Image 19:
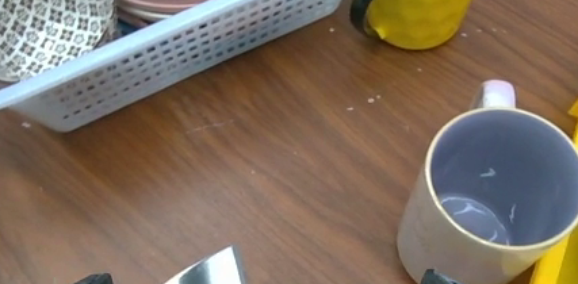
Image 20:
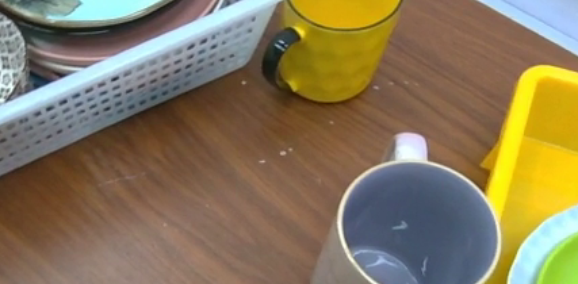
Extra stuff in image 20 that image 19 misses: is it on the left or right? right
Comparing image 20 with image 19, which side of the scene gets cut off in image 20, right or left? left
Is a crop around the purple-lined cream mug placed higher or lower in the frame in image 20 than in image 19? lower
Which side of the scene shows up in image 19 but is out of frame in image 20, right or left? left
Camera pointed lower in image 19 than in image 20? yes
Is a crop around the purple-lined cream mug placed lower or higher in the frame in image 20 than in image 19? lower
